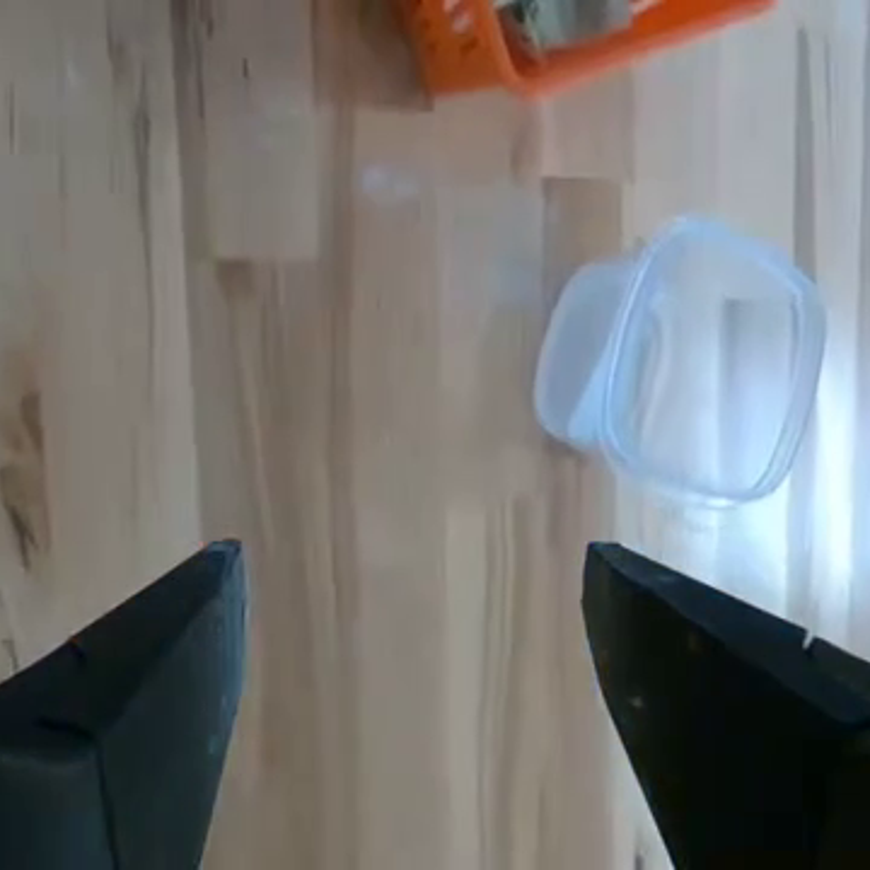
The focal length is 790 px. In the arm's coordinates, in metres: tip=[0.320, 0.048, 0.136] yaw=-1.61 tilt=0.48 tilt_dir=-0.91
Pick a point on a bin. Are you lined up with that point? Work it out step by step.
Bin: pixel (532, 37)
Going straight down, the gripper lands at: (202, 471)
Offset right in the image ≈ 0.107 m
Offset up in the image ≈ 0.142 m
Image right, in the arm's axes = (cos(yaw), sin(yaw)) = (cos(-1.61), sin(-1.61)) = (-0.039, -0.999)
Image up, in the arm's axes = (-sin(yaw), cos(yaw)) = (0.999, -0.039)
Move = offset right * image right + offset up * image up = 0.107 * (-0.039, -0.999) + 0.142 * (0.999, -0.039) = (0.138, -0.112) m
New position = tip + move = (0.320, 0.048) + (0.138, -0.112) = (0.458, -0.064) m
Distance to move = sqrt(0.138^2 + (-0.112)^2) = 0.178 m
Lined up (within 0.02 m)? 0.178 >= 0.02, so no
